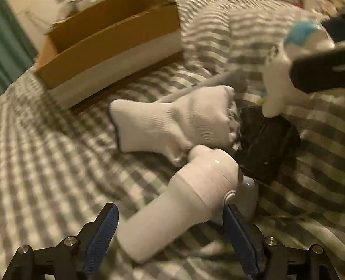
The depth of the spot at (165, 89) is 23.9 cm.
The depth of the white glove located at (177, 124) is 15.2 cm.
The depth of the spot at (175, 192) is 11.0 cm.
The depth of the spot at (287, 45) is 7.0 cm.
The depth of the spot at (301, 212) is 11.3 cm.
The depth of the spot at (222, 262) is 10.3 cm.
